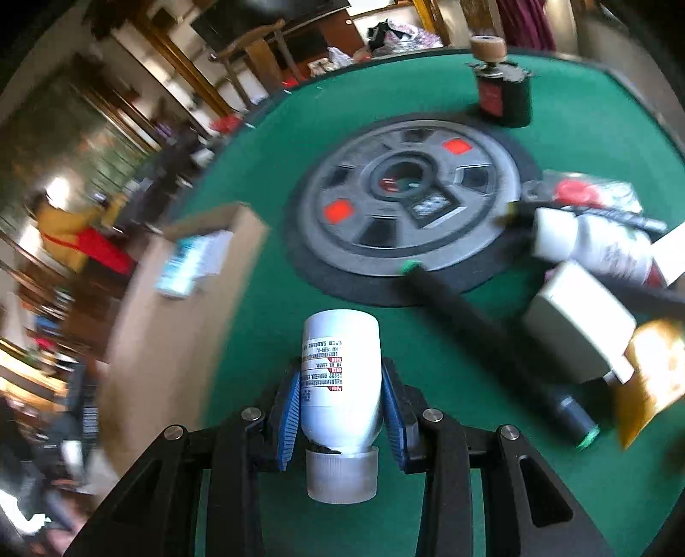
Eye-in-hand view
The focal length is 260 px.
The real-world distance between the point at (305, 233) and the point at (271, 403) is approximately 15.7 centimetres.
Straight-line distance, the point at (272, 277) to the point at (195, 197): 31.9 centimetres.
Between the point at (341, 181) and the point at (124, 378), the one closer to the camera is the point at (341, 181).
From the camera's viewpoint, the closer of the point at (195, 197) and the point at (272, 277) is the point at (272, 277).
The straight-line distance between the point at (153, 406) and the point at (124, 378) is 10.9 centimetres.
